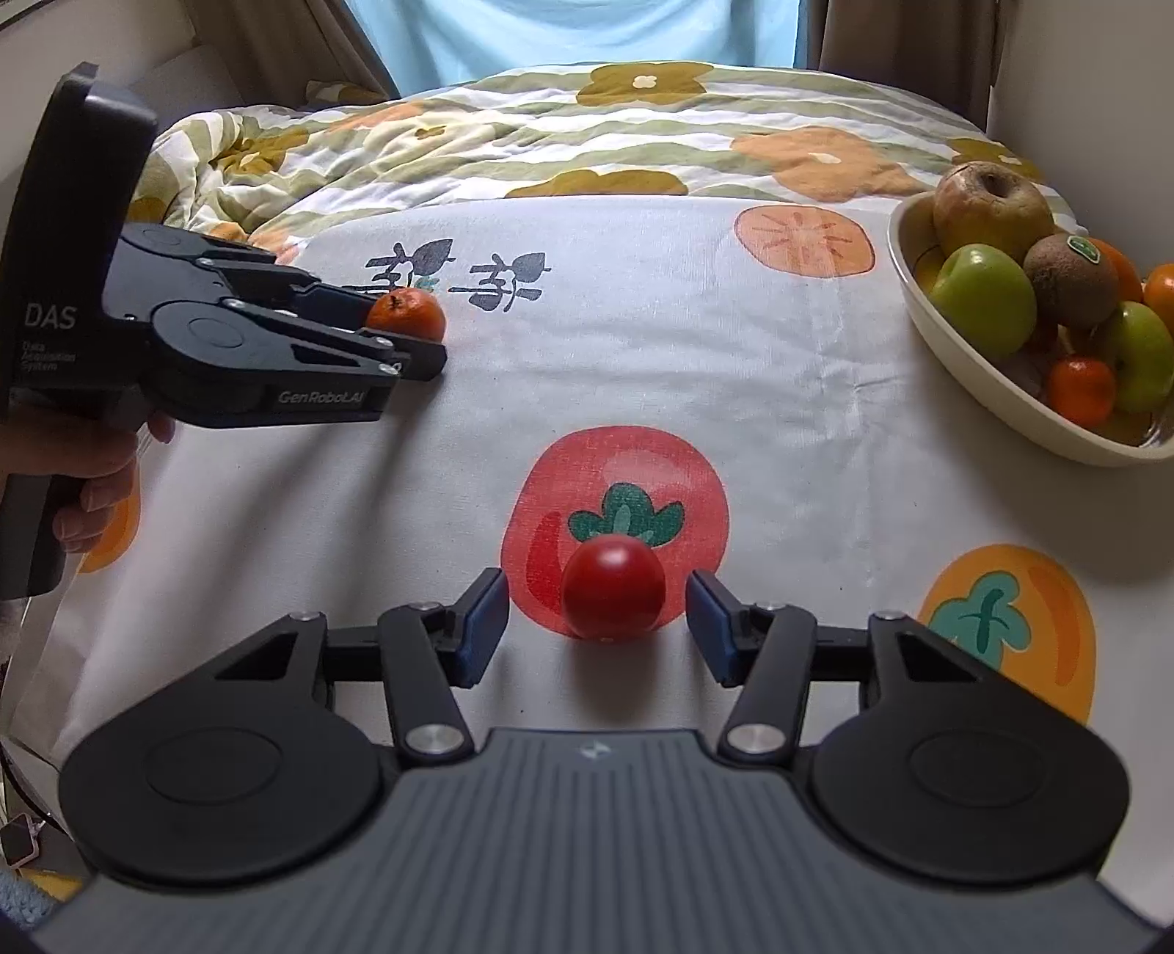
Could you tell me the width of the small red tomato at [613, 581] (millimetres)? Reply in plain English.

Approximately 30 millimeters.

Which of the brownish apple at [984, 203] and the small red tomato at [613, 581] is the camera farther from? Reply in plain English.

Farther: the brownish apple

